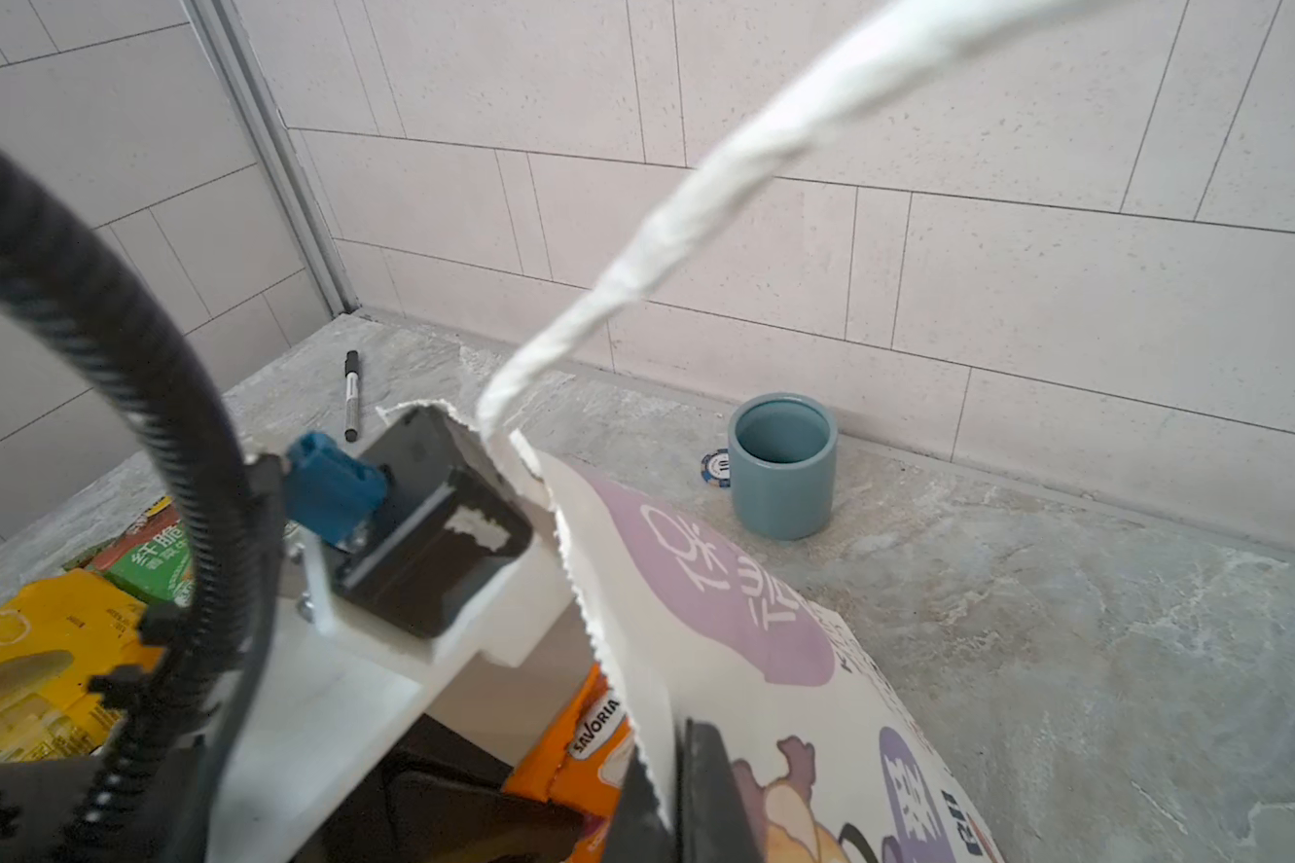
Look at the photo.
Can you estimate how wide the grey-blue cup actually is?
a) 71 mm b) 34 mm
a) 71 mm
